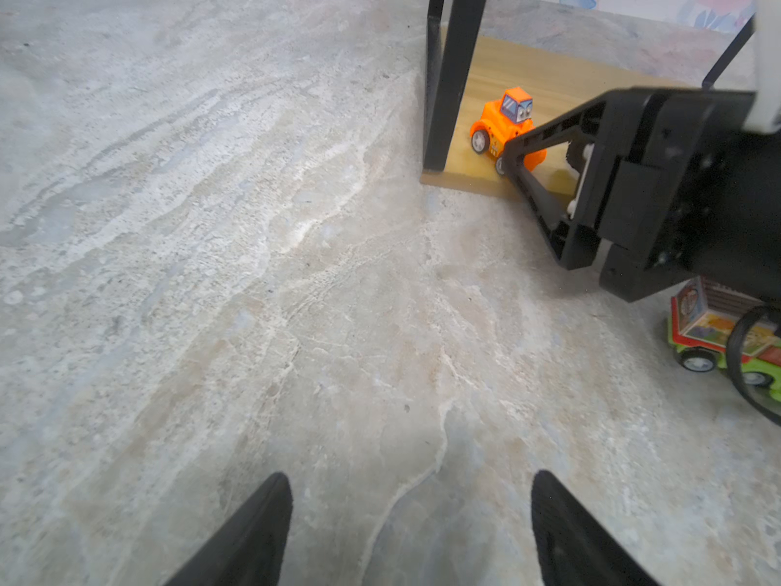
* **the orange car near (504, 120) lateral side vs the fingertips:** right
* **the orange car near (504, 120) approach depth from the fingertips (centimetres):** 16
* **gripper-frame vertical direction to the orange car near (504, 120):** up
